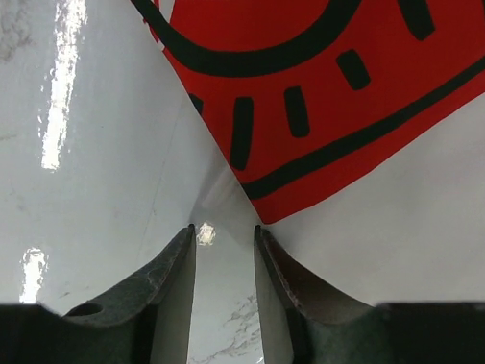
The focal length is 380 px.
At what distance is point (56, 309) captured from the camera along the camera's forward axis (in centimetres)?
16.3

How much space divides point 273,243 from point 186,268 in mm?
29

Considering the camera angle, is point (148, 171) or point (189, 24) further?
point (148, 171)

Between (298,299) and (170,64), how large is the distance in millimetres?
87

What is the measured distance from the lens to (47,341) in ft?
0.120

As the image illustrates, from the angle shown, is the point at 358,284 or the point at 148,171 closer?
the point at 148,171

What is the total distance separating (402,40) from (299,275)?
74 mm

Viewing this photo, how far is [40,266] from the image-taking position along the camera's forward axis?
153mm

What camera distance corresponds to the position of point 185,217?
0.491 ft

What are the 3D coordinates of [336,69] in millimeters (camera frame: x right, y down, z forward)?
(28, -34, 115)

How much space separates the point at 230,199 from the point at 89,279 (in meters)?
0.071

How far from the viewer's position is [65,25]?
11.7 cm

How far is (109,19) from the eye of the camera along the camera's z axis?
11.8 centimetres

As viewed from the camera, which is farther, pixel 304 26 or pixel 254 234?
pixel 254 234

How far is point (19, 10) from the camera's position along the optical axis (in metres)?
0.114

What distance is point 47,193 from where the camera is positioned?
0.140 metres

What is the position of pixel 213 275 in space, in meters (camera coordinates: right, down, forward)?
(-0.013, 0.041, 0.163)
